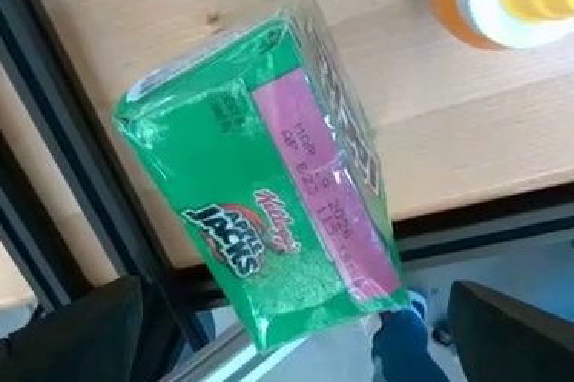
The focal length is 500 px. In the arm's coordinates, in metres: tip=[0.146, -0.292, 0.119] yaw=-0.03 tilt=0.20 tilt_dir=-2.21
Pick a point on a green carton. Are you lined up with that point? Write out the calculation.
Green carton: at (266, 195)
Where the gripper would land: (293, 287)
Gap right in the picture ≈ -0.007 m
Gap up in the picture ≈ 0.024 m
Picture right, in the arm's axes = (cos(yaw), sin(yaw)) = (cos(-0.03), sin(-0.03)) = (1.000, -0.030)
Picture up, in the arm's axes = (-sin(yaw), cos(yaw)) = (0.030, 1.000)
Move = gap right · picture right + gap up · picture up = -0.007 · (1.000, -0.030) + 0.024 · (0.030, 1.000) = (-0.006, 0.024) m
Target = tip + move = (0.146, -0.292) + (-0.006, 0.024) = (0.140, -0.268) m
Length of the move = √((-0.006)² + 0.024²) = 0.025 m
Lined up (within 0.02 m)? 0.025 ≥ 0.02, so no
